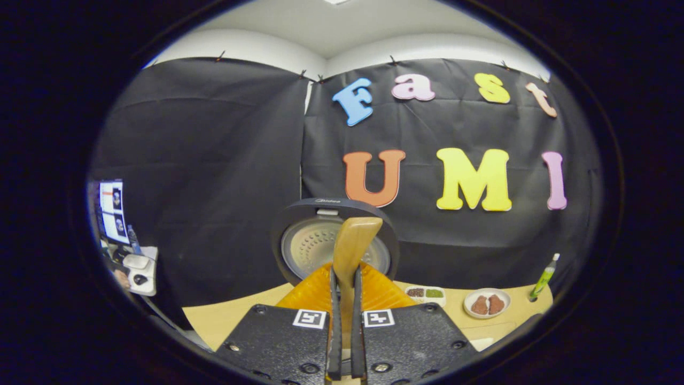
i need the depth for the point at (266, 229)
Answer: That's 90.2 cm.
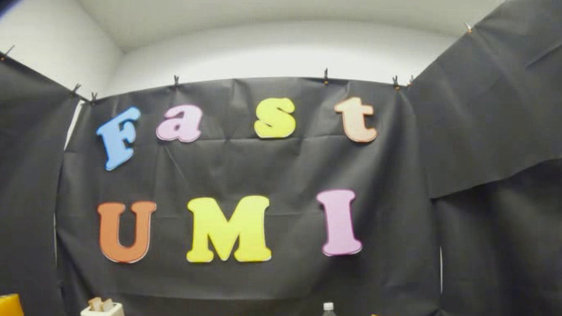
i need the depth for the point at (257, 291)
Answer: That's 92.5 cm.
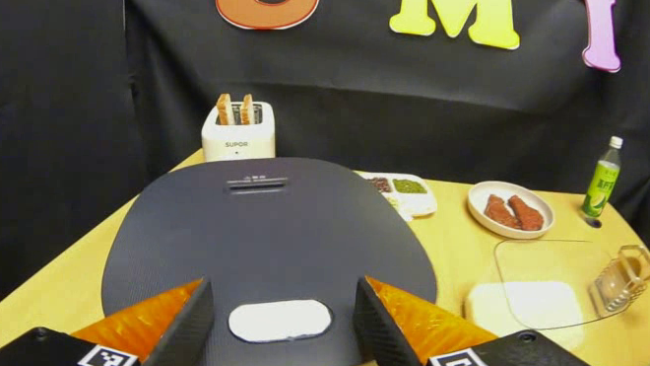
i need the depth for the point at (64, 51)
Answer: That's 49.1 cm.
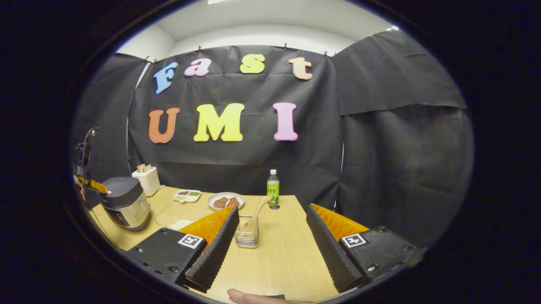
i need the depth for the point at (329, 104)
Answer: That's 93.2 cm.
